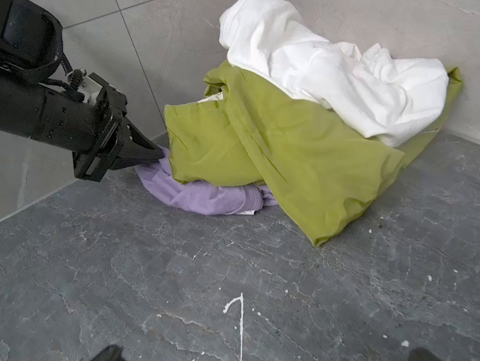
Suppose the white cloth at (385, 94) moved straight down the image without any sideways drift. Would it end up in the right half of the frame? yes
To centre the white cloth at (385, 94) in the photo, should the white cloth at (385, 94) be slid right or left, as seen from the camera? left
